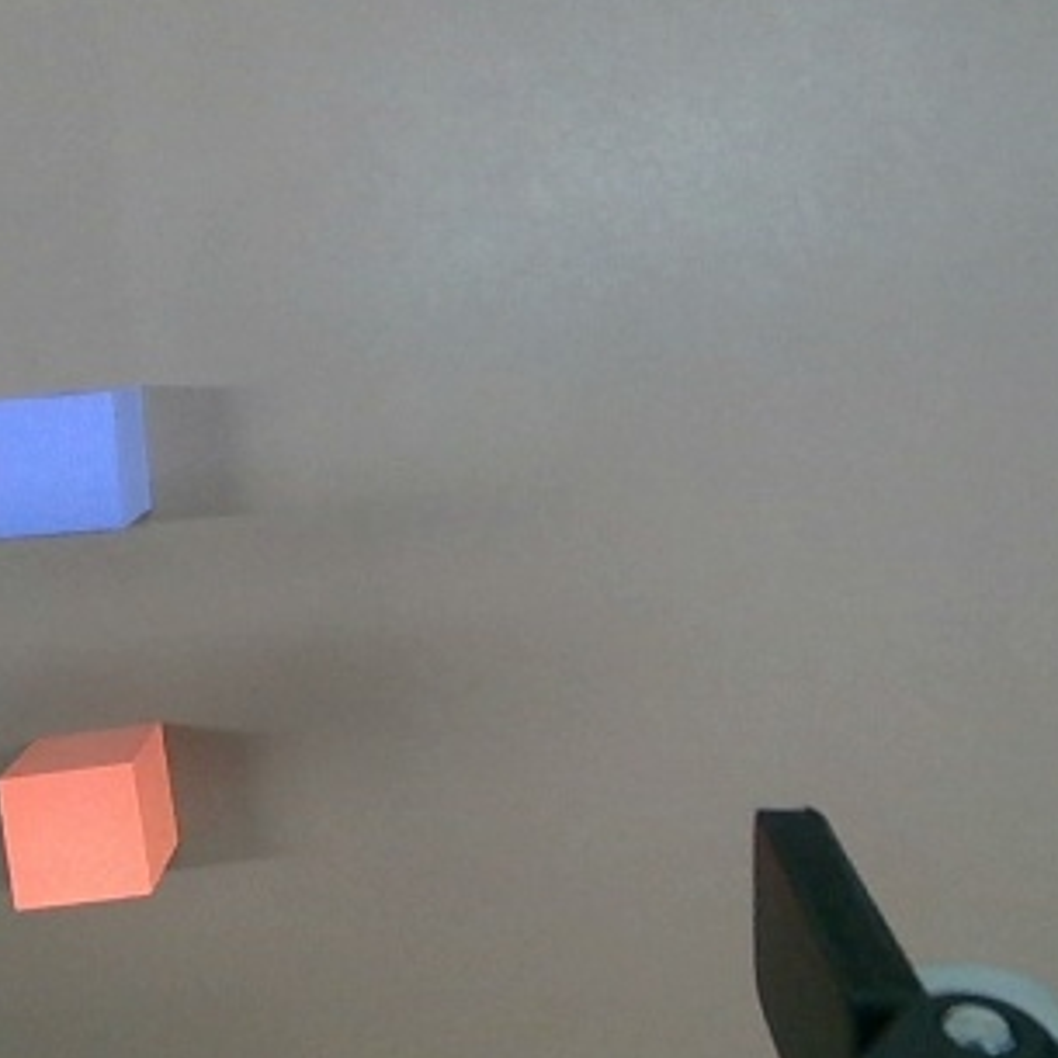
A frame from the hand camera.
Input: Would panning the wrist camera slightly left bring the orange block at (88,827) nearer the image centre?
Output: Yes.
Input: If you crop this photo from the top edge downward, is the blue block at (60,456) the last of the two to be cut away, compared with the orange block at (88,827)?
Output: No.
